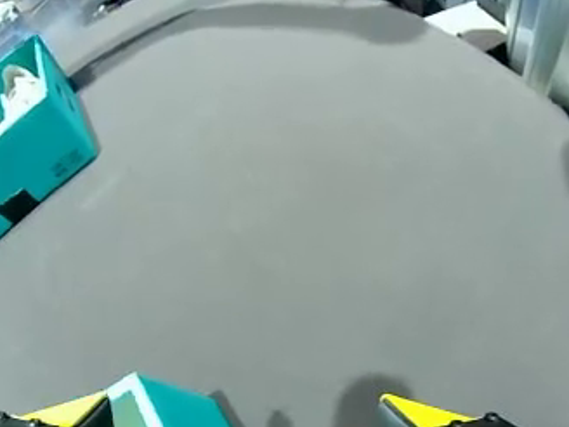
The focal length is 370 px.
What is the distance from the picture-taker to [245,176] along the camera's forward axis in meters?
0.437

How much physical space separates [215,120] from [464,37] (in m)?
0.840

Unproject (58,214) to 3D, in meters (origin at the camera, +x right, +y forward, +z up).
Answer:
(-0.328, 0.465, 0.009)

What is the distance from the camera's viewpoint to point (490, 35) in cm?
90.1

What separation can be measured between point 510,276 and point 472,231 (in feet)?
0.207

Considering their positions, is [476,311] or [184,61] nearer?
[476,311]

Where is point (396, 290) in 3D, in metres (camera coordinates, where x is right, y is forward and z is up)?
(0.108, 0.335, -0.071)

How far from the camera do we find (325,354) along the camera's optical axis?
31.3 cm

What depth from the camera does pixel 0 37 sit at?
410.5 centimetres

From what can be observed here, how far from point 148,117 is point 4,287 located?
0.340 metres

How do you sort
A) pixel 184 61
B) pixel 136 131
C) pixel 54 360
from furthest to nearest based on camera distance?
pixel 184 61
pixel 136 131
pixel 54 360

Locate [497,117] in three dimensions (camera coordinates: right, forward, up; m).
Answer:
(0.291, 0.434, 0.142)

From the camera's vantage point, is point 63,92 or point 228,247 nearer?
point 228,247

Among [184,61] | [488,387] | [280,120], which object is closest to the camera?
[488,387]

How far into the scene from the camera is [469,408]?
0.263 meters

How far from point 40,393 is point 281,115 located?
46.8 centimetres

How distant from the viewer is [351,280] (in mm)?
348

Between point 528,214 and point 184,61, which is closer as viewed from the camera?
point 528,214

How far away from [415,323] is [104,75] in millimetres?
702

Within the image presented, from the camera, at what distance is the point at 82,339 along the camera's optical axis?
354mm

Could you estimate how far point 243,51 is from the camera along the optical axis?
0.588 m

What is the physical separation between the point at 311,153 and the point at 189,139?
171mm

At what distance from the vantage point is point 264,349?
324 millimetres
